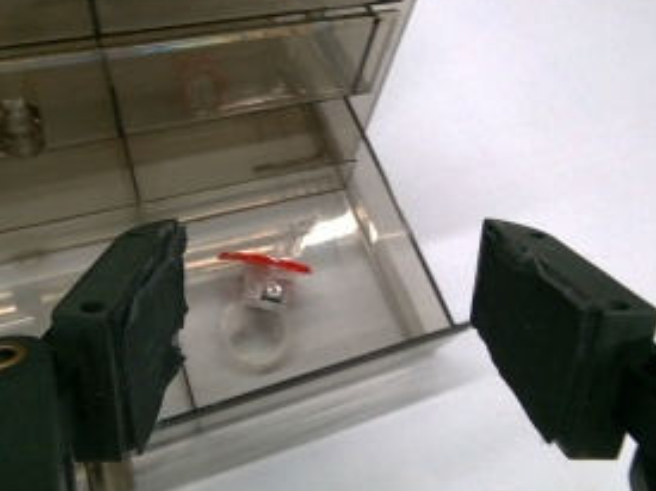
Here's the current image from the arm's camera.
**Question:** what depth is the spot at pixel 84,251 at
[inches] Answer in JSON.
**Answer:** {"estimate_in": 6.4}

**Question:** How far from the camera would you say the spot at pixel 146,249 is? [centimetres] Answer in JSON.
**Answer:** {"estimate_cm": 8.7}

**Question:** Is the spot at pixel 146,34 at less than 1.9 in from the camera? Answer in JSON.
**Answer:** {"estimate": false}

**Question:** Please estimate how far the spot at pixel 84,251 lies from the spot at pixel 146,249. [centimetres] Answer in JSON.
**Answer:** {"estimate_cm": 8.9}

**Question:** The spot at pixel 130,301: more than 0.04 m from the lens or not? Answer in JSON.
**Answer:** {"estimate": true}

